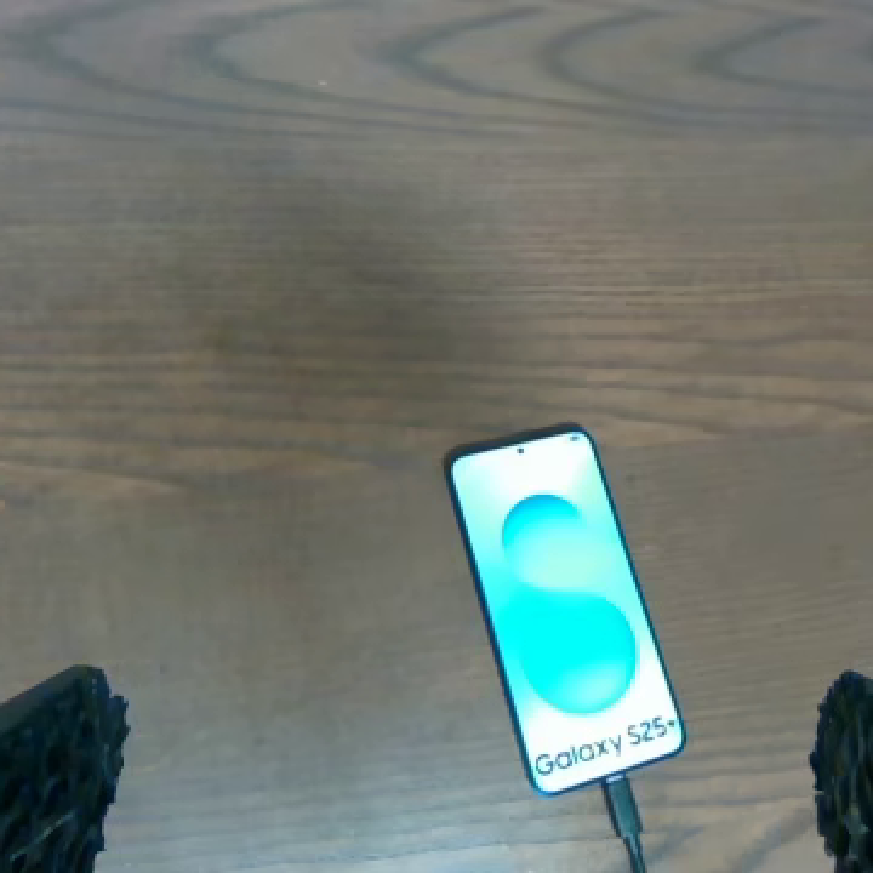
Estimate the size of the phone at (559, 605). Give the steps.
Real size ≈ 15.9 cm
Edge pixels: (506, 437), (613, 772)
Size in the image = √((613 − 506)² + (772 − 437)²) = 352 px
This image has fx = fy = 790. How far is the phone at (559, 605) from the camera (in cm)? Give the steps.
Depth = focal length × real size / size in the image = 790 × 15.9 / 352 = 35.7 cm
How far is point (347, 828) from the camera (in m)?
0.326
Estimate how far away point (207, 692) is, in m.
0.332
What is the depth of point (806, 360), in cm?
44.3
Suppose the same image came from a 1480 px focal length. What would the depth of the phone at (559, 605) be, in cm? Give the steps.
Depth = focal length × real size / size in the image = 1480 × 15.9 / 352 = 66.9 cm
